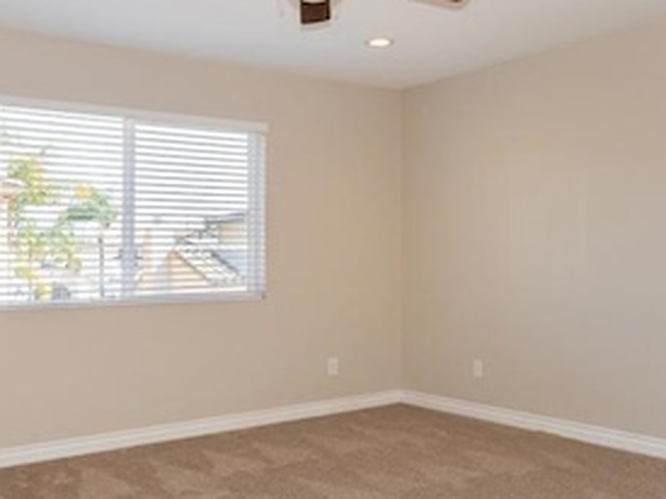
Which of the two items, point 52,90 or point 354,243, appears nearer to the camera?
point 52,90

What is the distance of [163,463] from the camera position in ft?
14.7

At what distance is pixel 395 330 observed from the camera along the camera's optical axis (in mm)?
6198

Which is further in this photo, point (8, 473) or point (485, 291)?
point (485, 291)

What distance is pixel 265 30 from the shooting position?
4526mm

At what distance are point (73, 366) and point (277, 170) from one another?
6.25ft

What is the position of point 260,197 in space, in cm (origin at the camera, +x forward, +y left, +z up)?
(550, 51, 37)

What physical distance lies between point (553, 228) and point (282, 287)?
1.93m

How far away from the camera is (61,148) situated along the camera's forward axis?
468 centimetres

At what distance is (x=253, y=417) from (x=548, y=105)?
115 inches

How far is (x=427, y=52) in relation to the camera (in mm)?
5039

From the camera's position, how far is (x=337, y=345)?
5875mm

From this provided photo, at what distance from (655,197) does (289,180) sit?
2.49m

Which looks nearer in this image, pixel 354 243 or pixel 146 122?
pixel 146 122

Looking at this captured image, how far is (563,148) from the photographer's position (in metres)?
4.98

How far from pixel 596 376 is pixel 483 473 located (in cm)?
110

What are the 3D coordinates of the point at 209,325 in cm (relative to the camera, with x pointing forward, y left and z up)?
(527, 83, -51)

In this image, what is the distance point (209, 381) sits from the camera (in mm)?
5263

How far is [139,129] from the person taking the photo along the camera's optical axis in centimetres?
497

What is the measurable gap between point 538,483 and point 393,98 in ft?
10.9

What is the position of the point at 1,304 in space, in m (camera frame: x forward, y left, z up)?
(4.50, 1.89, -0.31)
